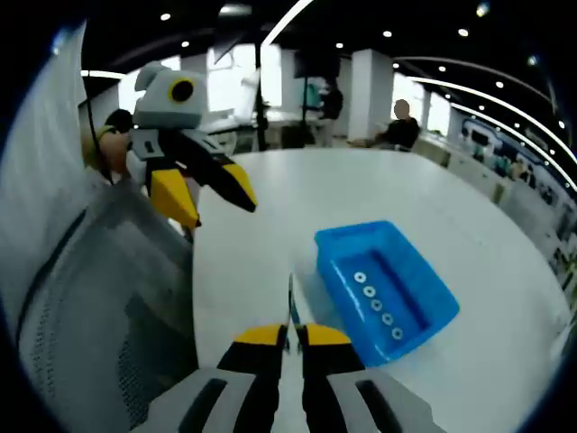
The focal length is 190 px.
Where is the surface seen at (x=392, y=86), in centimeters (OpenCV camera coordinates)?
(198.3, -281.9, 255.8)

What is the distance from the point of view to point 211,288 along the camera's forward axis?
222mm

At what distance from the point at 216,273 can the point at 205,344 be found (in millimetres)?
100

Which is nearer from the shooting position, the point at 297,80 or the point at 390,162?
the point at 390,162

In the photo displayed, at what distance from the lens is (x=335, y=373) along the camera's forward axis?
5.3 cm

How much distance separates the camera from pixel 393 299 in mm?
211

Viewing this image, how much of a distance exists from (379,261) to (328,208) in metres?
0.157

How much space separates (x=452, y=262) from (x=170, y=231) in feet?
1.585

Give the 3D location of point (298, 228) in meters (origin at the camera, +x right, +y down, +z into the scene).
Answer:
(0.012, -0.002, 0.324)

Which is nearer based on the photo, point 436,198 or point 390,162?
point 436,198

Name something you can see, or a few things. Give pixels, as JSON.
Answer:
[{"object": "tweezers", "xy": [290, 306]}]

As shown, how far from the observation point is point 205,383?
0.047 m

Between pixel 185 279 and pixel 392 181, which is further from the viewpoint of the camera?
pixel 392 181

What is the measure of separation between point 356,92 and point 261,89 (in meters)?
3.253

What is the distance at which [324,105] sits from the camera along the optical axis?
181.0 cm

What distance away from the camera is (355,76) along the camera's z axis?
266.3 cm

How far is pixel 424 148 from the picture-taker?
236.0cm

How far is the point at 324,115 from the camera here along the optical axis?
192.1 cm
